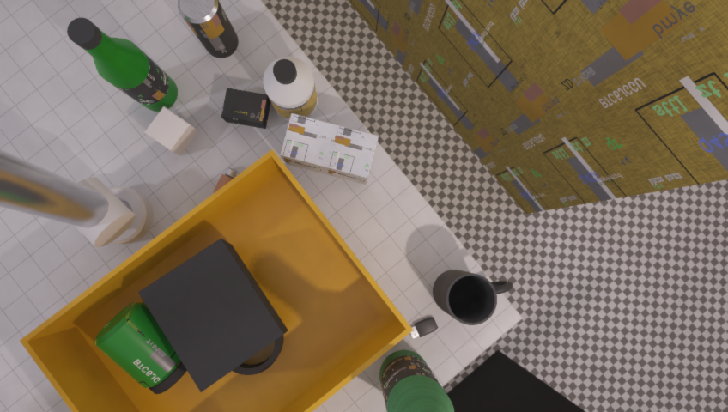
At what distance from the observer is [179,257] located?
30.44 inches

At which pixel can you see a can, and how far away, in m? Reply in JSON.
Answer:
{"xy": [210, 26], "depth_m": 0.688}

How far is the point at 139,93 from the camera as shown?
703mm

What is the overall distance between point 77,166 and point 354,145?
43.1 cm

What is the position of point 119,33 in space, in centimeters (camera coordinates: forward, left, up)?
(80.0, 38.3, 27.1)

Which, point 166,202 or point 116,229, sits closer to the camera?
point 116,229

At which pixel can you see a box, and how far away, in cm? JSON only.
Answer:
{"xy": [329, 148], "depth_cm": 71.4}

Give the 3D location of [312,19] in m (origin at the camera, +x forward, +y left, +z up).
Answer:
(1.573, 0.160, 0.576)

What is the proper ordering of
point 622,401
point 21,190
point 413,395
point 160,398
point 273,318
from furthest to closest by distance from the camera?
point 622,401
point 160,398
point 273,318
point 413,395
point 21,190

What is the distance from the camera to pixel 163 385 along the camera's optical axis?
691 mm

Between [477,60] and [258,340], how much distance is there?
77.6 centimetres

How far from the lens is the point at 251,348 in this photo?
659 mm

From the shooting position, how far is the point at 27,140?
2.568 ft

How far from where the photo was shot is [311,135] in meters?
0.71

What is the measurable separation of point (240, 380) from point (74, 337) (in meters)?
0.25

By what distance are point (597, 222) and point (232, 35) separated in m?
1.24

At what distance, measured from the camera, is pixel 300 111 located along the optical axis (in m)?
0.74

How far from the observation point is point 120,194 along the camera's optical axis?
0.75m

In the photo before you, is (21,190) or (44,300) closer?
(21,190)

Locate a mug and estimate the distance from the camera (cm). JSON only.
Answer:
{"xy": [468, 295], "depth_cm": 78.1}
